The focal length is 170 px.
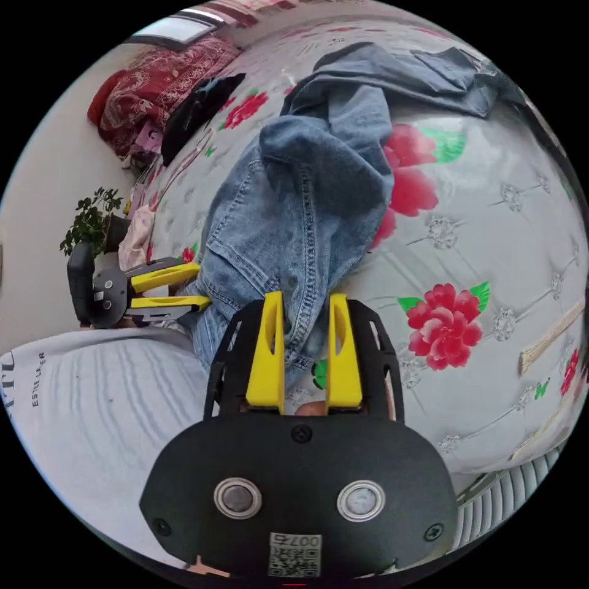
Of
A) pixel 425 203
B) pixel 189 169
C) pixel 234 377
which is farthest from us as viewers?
pixel 189 169

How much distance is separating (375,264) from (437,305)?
0.07 metres

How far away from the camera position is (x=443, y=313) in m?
0.12

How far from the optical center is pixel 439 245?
0.12m

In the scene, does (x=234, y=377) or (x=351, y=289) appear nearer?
(x=234, y=377)

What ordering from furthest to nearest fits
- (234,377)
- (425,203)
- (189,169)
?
(189,169) → (425,203) → (234,377)

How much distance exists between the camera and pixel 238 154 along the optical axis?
0.805ft

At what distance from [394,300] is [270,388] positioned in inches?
5.25

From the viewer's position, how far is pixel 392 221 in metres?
0.14

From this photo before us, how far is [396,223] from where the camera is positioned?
13.9cm

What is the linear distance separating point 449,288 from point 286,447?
171 mm

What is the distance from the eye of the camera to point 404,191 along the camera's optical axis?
132mm

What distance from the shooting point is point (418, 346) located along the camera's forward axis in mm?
133

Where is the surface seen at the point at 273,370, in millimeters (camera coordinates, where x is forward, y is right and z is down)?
(71, -9, 29)

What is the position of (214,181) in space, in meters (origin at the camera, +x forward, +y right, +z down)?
(0.275, -0.162, -0.241)

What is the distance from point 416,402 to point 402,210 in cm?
19.2

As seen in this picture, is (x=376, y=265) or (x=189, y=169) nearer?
(x=376, y=265)

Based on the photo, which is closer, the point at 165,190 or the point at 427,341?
the point at 427,341

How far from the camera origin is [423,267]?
0.13 meters

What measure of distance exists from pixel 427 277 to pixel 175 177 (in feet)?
2.28

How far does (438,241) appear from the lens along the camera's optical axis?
12.1 cm

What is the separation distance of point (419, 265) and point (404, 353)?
0.08m

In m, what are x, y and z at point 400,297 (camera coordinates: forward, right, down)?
(0.141, 0.096, -0.004)
